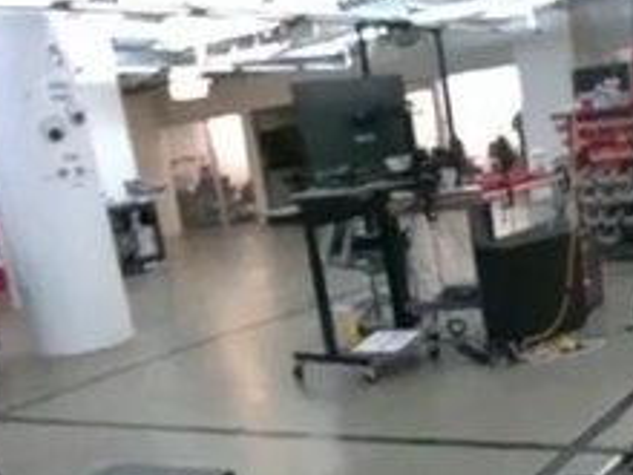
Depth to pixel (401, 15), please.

583.5 cm

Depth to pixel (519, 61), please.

571.1 cm

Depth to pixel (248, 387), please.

481.5 cm

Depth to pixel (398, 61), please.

593.8 cm

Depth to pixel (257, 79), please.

624.6 cm

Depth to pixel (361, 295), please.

561.3 cm

